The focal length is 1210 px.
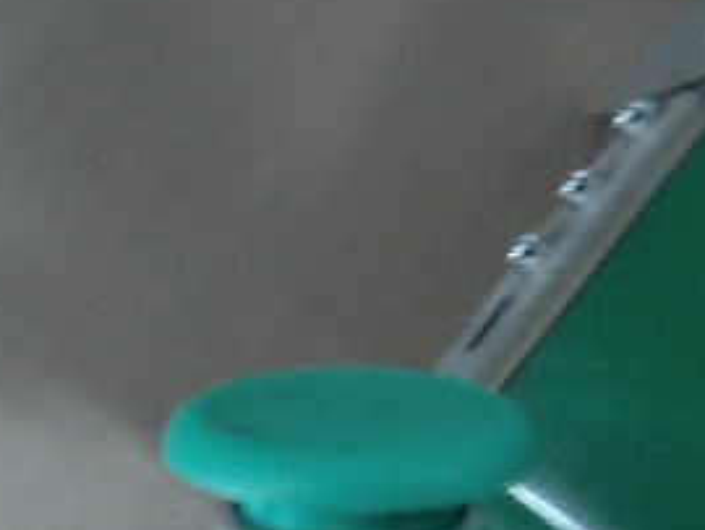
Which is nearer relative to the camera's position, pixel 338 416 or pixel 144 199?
pixel 338 416

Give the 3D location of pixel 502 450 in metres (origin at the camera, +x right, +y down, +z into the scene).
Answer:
(0.017, 0.021, 0.134)

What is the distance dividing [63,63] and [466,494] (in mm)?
172

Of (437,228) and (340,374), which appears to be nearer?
(340,374)

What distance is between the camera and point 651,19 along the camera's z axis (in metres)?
0.283

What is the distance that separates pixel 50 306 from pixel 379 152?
0.082m

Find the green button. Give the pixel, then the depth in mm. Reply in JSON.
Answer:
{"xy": [345, 458], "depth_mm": 126}

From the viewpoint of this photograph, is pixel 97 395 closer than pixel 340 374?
No

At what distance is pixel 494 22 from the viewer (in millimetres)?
279

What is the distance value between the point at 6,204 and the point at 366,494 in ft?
0.549

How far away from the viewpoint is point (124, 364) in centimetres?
27.1

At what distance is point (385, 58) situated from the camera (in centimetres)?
27.7

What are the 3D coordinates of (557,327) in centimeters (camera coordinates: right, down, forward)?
(3.5, 1.1, 20.9)

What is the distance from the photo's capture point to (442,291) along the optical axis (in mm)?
279

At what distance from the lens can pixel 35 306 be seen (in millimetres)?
269

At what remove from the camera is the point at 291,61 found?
274 mm

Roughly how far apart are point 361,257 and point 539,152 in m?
0.046

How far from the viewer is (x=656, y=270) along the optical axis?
211mm
